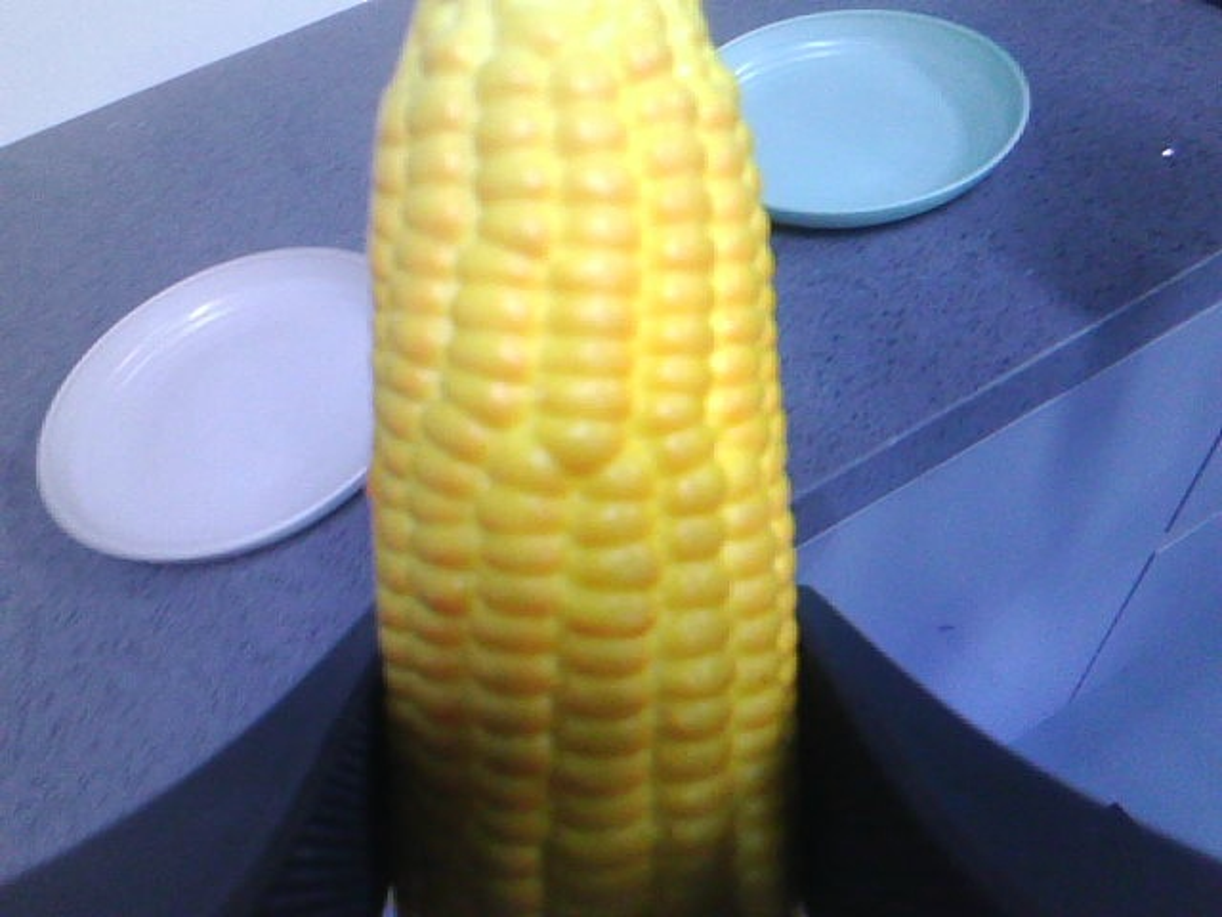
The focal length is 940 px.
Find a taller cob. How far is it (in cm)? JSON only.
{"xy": [579, 488], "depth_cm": 8.6}
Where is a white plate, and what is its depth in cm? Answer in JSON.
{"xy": [210, 428], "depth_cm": 49.3}
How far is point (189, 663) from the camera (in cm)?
41.2
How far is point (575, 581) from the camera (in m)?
0.087
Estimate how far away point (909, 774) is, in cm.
7.6
